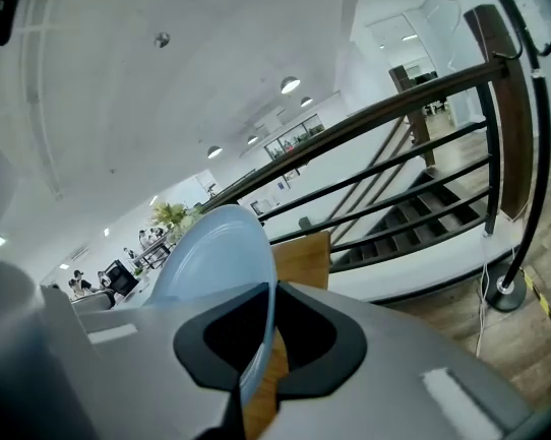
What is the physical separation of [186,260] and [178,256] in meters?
0.02

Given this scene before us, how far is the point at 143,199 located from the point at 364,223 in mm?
5428

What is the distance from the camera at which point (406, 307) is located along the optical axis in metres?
0.69

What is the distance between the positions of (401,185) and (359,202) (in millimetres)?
626

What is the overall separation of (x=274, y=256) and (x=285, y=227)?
222.8cm

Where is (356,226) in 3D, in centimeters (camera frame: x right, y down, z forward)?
(128.1, 10.9, 226.8)

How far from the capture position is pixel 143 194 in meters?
3.61

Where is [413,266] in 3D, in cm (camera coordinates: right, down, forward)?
(82.7, 29.7, 72.6)

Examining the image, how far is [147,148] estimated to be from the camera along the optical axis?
133.37 inches

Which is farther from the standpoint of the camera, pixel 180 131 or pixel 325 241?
pixel 180 131

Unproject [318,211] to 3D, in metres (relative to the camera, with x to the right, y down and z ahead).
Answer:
(0.694, -0.127, 2.402)

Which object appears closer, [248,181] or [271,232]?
[248,181]

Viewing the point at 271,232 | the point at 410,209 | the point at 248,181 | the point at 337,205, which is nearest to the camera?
the point at 248,181

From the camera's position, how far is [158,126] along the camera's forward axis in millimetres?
3010

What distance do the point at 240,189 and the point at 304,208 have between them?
6.038 ft

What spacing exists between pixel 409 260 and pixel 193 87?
4.67m

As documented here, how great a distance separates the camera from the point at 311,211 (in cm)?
246.1

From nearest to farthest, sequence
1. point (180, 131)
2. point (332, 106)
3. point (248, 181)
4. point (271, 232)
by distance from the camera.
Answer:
point (248, 181)
point (271, 232)
point (180, 131)
point (332, 106)

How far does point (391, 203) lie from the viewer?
0.60 metres

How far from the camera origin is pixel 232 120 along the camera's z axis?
5.07 metres

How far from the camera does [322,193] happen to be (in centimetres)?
68.3

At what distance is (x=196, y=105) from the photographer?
3.24 meters

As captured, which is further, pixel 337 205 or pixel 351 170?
pixel 337 205
